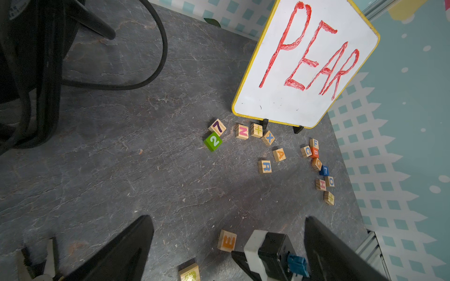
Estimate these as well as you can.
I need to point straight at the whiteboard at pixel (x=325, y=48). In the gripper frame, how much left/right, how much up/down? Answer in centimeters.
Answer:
Shift 23 centimeters to the right and 9 centimeters up.
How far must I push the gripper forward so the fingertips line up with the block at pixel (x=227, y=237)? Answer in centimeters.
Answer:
Something like 12 centimeters.
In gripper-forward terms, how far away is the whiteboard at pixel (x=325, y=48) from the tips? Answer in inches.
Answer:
The whiteboard at pixel (x=325, y=48): 13 inches.
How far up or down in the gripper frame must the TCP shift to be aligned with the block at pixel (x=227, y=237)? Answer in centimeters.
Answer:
The up/down move of the end effector in its own frame that lines it up with the block at pixel (x=227, y=237) is 21 centimeters down.
